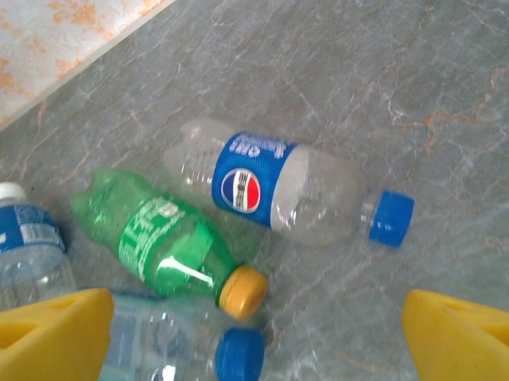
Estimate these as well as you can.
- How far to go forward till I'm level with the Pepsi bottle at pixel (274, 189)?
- About 9 centimeters.
